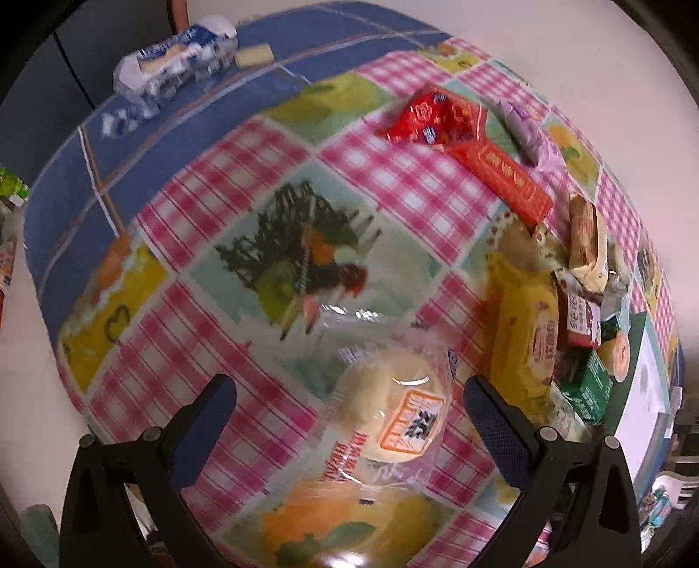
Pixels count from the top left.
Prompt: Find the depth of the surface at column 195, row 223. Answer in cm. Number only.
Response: 15

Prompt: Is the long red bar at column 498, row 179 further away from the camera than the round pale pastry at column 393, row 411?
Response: Yes

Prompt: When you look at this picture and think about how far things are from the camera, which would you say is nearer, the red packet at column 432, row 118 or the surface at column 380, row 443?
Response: surface at column 380, row 443

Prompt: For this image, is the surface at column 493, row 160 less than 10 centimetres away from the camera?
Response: No

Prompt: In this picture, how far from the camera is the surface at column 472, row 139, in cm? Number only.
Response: 14

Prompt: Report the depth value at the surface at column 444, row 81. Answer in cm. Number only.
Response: 22

